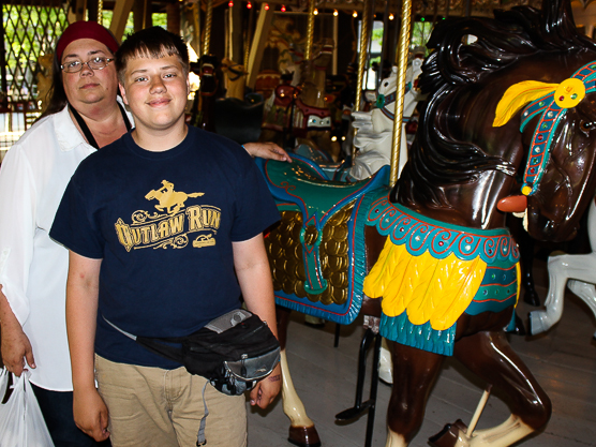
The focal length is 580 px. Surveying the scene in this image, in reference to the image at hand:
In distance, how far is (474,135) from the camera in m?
1.72

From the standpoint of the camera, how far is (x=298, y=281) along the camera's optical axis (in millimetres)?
2281

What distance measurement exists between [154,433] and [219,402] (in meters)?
0.21

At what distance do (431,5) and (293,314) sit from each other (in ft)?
35.9

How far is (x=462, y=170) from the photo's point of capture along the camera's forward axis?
68.3 inches

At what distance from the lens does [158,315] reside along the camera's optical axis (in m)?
1.39

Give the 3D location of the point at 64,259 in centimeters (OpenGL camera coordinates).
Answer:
(-68, -11, -171)

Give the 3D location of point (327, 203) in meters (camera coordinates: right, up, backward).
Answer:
(0.11, 0.08, -2.19)

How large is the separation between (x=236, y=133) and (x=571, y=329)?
374 cm

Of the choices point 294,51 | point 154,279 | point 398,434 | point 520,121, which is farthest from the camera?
point 294,51

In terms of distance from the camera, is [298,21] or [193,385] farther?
[298,21]

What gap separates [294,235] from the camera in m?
2.31

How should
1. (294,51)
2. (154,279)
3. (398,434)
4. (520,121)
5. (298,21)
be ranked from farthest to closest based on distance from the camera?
(298,21) > (294,51) > (398,434) > (520,121) > (154,279)

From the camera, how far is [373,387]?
2.16 metres

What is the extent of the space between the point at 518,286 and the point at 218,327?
1.03 m

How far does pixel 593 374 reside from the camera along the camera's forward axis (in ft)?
10.9

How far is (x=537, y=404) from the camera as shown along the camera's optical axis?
6.06ft

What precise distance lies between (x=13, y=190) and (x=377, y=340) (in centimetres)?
124

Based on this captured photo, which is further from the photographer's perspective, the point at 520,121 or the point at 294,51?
the point at 294,51

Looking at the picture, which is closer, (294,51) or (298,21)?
(294,51)

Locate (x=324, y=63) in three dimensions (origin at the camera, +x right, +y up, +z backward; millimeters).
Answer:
(366, 2219, -8035)

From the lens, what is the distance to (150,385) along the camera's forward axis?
1.46 meters

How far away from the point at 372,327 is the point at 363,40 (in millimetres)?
2506
